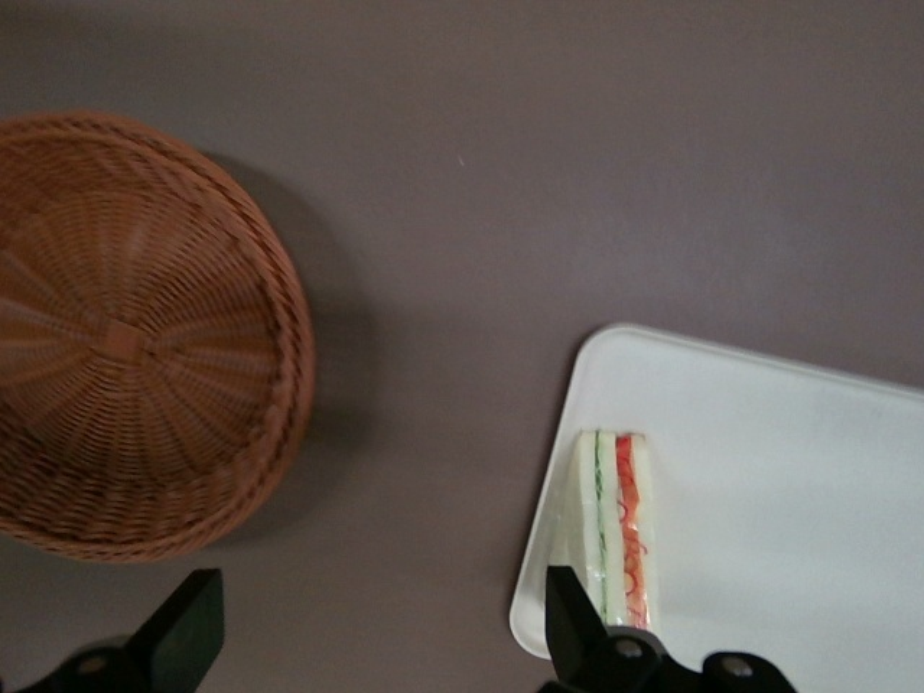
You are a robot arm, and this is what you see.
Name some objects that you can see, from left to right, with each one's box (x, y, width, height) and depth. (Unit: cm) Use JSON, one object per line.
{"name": "brown wicker basket", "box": [0, 113, 315, 449], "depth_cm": 39.8}
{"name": "white tray", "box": [510, 326, 414, 367], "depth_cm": 41.9}
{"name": "wrapped sandwich", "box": [550, 430, 107, 199], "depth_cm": 37.3}

